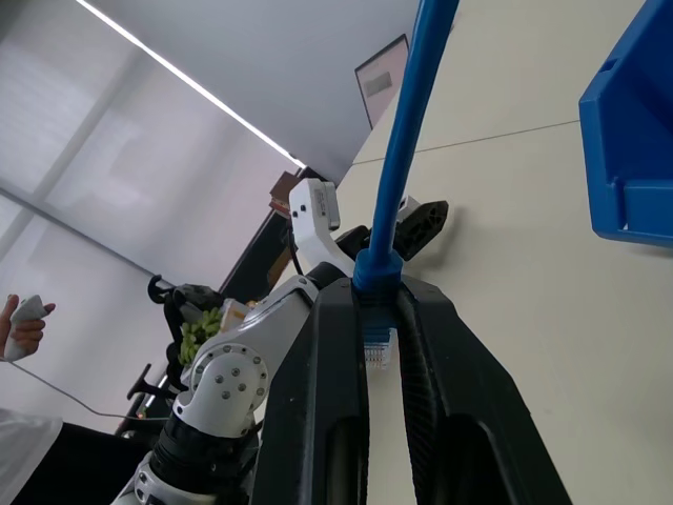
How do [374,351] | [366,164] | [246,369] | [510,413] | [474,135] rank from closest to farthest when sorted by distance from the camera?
[510,413], [374,351], [246,369], [474,135], [366,164]

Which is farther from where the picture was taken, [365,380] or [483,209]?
[483,209]

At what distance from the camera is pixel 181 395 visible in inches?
11.04

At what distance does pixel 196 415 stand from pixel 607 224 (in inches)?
10.00

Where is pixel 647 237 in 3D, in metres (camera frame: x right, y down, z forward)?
(0.123, -0.006, 0.160)

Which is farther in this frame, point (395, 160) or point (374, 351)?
point (374, 351)

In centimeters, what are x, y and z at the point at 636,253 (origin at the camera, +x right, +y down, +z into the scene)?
(15.5, 0.0, 20.8)

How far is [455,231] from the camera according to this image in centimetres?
34.9

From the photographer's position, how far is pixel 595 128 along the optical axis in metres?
0.178

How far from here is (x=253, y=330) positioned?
0.927 feet

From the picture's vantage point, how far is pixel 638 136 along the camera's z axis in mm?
179

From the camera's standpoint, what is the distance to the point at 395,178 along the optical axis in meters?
0.075

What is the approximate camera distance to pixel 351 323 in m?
0.073

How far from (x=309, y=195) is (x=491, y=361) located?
0.883 feet

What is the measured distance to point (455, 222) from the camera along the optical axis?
35.5 cm
